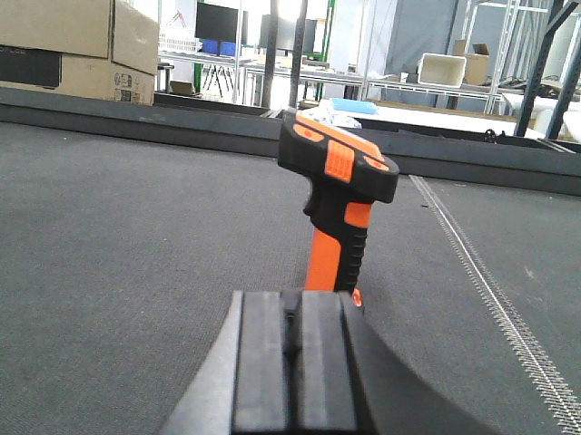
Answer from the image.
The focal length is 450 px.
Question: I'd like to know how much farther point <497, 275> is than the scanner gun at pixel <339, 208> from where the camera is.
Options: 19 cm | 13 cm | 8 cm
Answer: 19 cm

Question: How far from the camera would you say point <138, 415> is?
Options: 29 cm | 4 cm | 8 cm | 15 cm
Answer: 29 cm

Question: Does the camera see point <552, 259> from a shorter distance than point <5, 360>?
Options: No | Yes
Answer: No

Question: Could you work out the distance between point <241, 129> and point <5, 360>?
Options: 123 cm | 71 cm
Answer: 71 cm

